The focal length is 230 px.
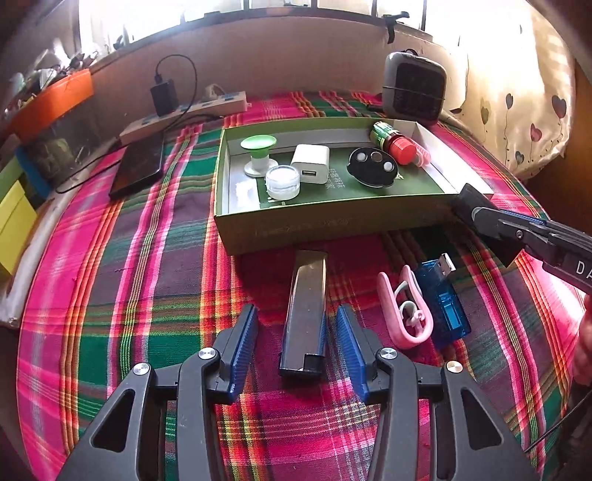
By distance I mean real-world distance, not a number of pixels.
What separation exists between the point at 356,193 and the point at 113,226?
0.240 m

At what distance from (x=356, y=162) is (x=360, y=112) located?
0.233 metres

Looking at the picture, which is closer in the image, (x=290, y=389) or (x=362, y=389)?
(x=362, y=389)

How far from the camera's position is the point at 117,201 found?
200 millimetres

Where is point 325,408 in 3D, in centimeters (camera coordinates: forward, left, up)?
(9.6, -1.5, -8.0)

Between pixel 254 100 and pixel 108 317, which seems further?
pixel 254 100

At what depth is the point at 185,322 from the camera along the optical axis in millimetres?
123

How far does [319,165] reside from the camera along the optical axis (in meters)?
0.182

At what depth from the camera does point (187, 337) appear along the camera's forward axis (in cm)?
11.8

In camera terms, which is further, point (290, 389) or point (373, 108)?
point (373, 108)

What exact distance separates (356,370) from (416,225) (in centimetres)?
13.1

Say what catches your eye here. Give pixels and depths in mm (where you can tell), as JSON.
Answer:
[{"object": "green cardboard tray", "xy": [333, 222], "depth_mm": 141}, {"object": "heart-print pillow", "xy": [525, 111]}, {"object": "white charger", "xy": [311, 162], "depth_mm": 181}, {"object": "green-topped suction cup", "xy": [258, 148], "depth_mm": 179}, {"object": "power strip", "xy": [201, 108], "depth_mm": 315}, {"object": "black phone", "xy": [139, 166], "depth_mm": 225}]

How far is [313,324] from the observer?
10.9 cm

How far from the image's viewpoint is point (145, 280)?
14.1cm

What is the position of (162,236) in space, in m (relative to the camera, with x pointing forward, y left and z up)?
(0.165, 0.110, 0.012)

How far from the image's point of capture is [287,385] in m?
0.103

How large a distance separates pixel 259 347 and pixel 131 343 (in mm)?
87

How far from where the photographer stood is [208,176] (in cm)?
21.2
